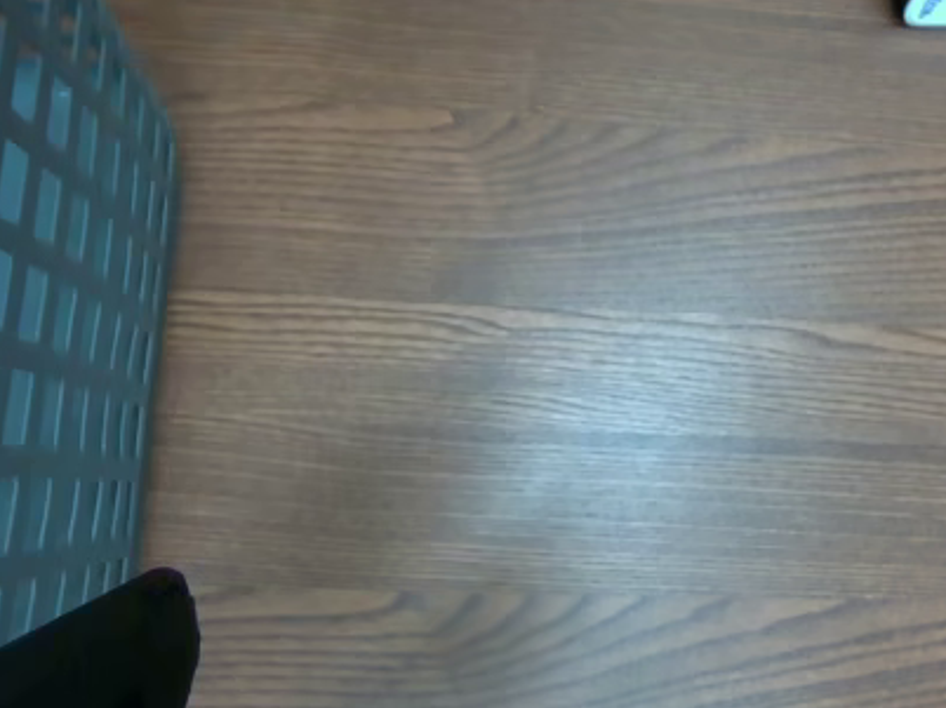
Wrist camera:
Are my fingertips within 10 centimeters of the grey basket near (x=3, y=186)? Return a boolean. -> false
